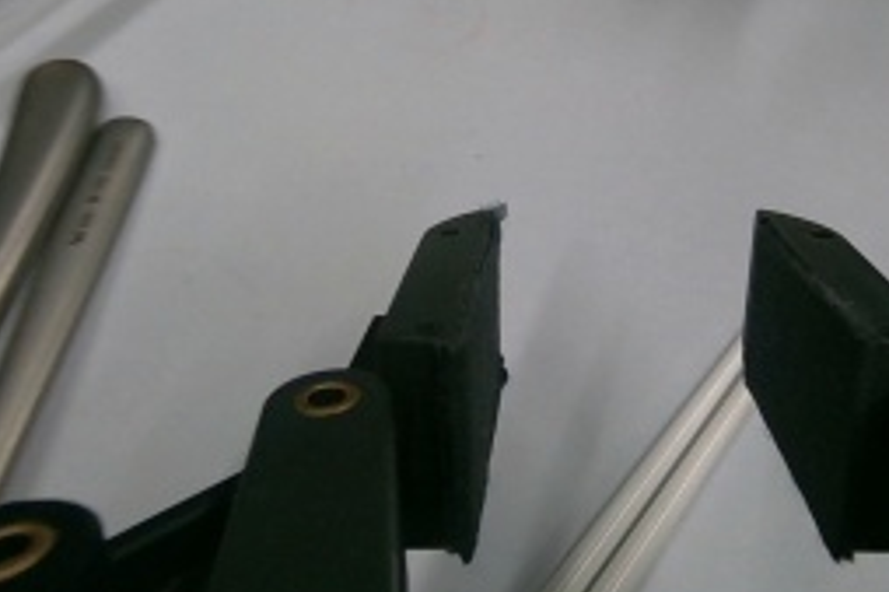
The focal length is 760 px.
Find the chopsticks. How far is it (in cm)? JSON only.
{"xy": [642, 502], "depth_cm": 14.4}
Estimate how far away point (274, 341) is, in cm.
15.2
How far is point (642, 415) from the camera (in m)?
0.156
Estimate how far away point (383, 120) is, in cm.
19.6
